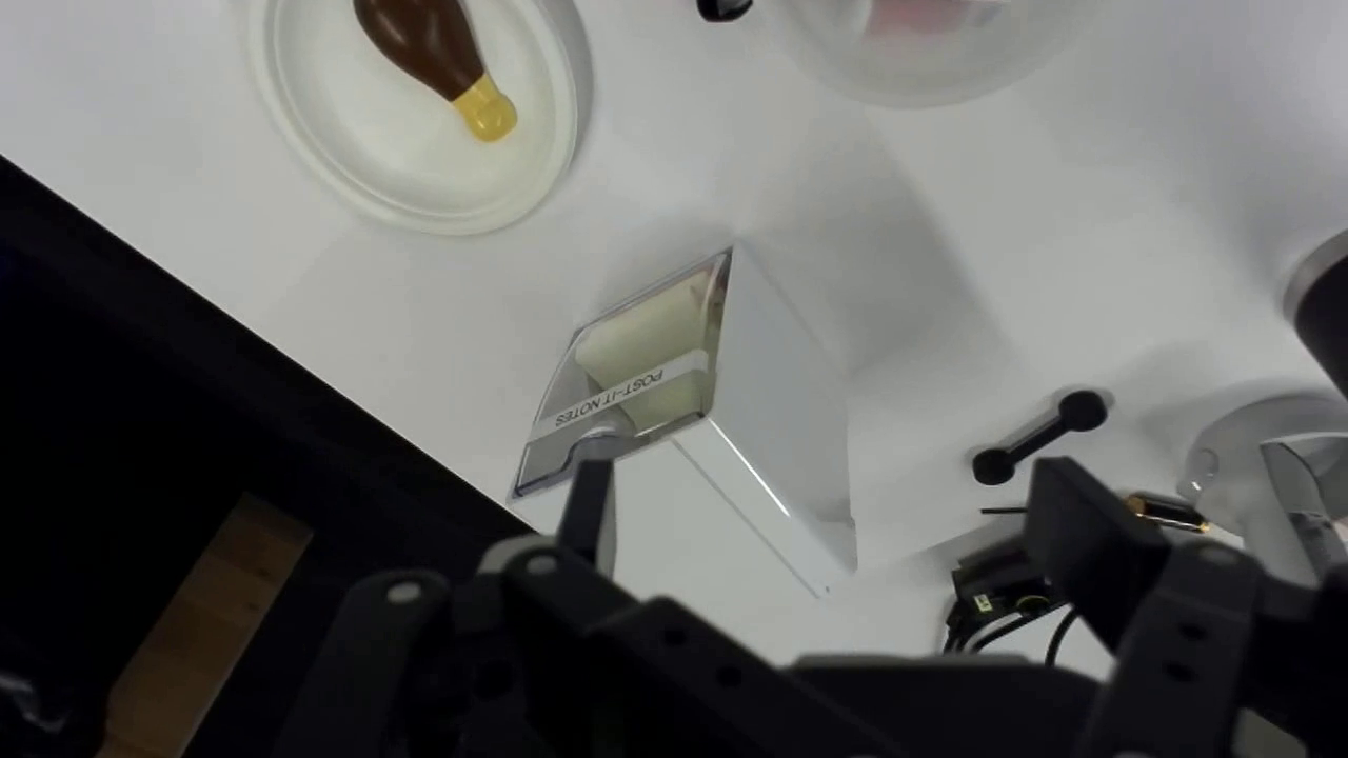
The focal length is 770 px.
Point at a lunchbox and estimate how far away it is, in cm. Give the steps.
Pixel: (917, 64)
Edges: (794, 54), (1054, 54)
Apparent size = 1054 - 794 = 260 px
Real size: about 9.5 cm
Distance from the camera = focal length * real size / apparent size = 770 * 9.5 / 260 = 28.1 cm
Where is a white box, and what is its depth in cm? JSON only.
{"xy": [726, 463], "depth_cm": 31.7}
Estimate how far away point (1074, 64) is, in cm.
32.7
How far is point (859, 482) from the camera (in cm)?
51.4
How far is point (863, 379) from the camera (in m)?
0.457
